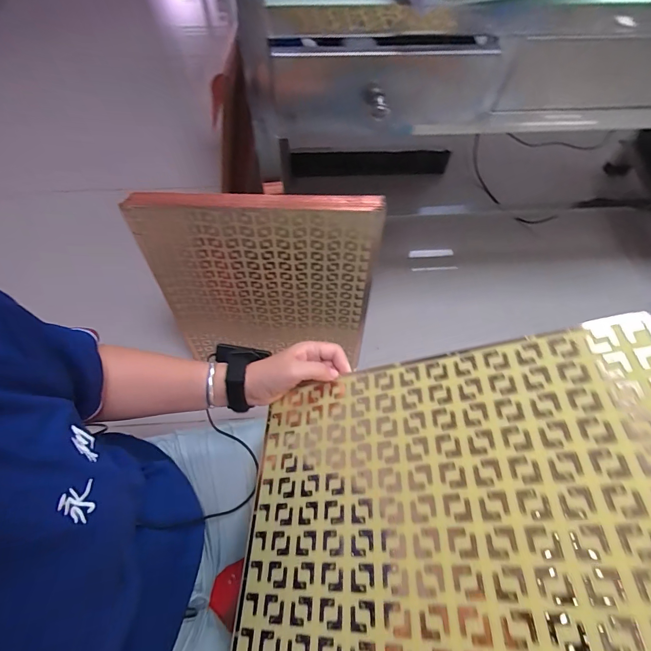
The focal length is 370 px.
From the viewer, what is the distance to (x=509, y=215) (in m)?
1.026

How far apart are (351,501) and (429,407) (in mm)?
118

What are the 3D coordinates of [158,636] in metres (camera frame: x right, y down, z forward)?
(-0.161, 0.300, 0.354)

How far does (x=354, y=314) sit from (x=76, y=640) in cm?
61.3

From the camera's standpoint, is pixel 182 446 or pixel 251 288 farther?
pixel 251 288

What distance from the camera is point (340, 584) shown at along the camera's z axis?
0.316m

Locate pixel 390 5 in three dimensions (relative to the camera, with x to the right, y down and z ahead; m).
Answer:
(0.064, -0.317, 0.364)

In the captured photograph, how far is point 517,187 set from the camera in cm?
130.2

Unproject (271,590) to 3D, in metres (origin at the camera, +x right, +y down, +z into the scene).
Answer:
(-0.050, 0.245, 0.339)

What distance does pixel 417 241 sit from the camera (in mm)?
1100

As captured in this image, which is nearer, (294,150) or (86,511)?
(86,511)

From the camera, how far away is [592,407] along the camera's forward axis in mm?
299

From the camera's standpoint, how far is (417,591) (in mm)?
288

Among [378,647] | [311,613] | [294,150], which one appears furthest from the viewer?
[294,150]

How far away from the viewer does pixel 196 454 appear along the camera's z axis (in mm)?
526

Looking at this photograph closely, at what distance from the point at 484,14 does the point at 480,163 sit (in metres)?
1.009

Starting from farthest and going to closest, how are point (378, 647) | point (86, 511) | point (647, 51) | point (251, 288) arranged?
point (251, 288), point (647, 51), point (378, 647), point (86, 511)

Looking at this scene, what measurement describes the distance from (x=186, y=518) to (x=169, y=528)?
27mm

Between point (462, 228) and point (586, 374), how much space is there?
837 mm

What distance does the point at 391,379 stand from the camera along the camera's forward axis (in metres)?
0.399

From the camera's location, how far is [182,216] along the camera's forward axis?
573 mm

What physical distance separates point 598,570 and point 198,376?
0.385 metres
